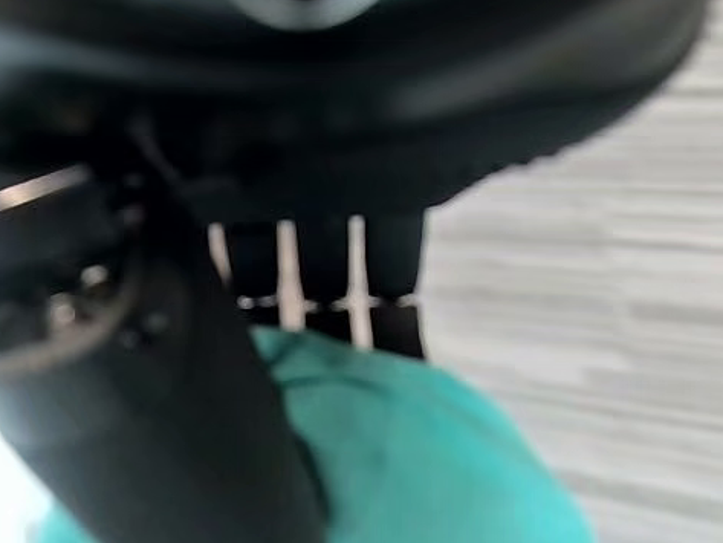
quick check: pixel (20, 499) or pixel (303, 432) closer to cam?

pixel (303, 432)

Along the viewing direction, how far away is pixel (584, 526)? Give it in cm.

10.4 cm

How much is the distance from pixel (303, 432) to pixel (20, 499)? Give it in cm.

19.2 cm

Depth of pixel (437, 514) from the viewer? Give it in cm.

9.4 cm

